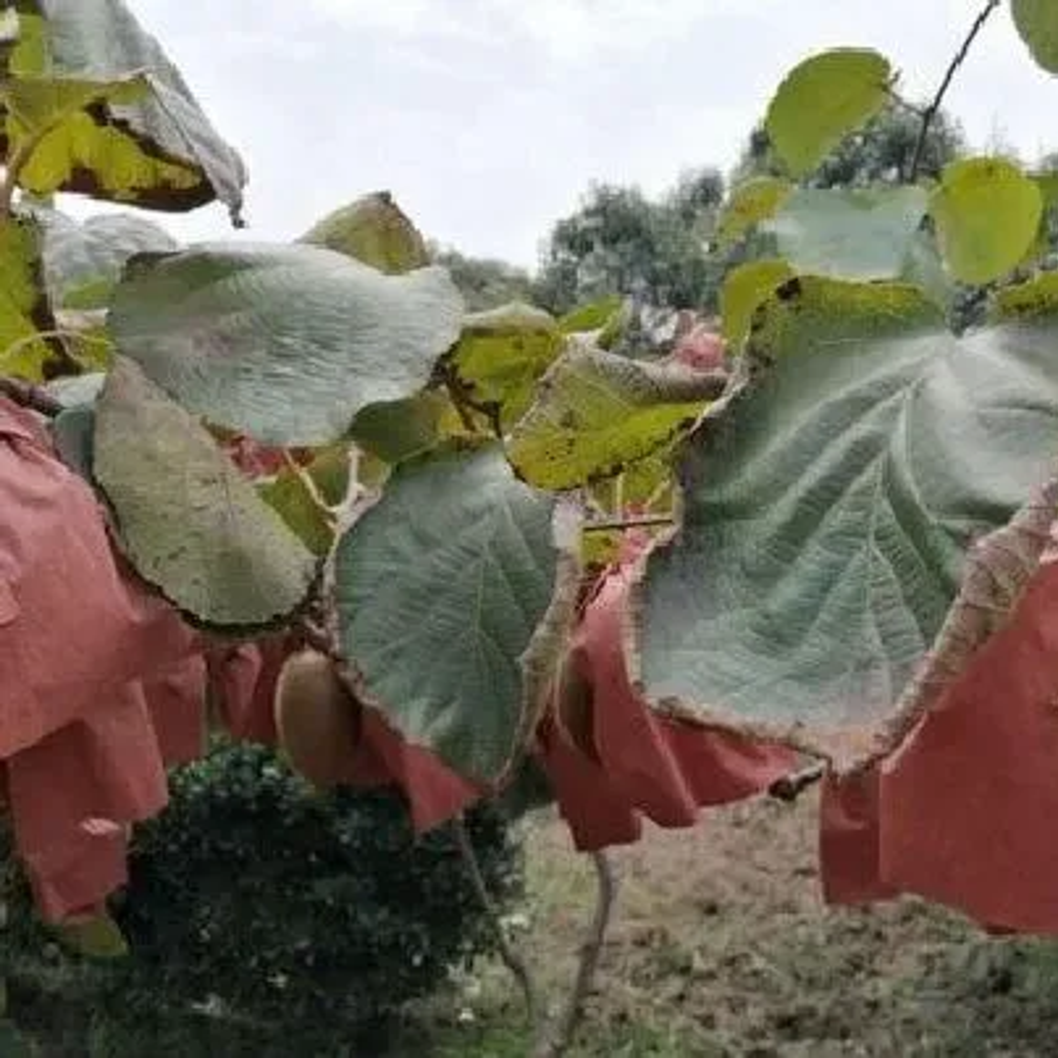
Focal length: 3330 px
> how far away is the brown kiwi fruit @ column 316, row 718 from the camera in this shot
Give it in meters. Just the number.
1.469
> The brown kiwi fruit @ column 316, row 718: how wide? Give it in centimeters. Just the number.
3.8
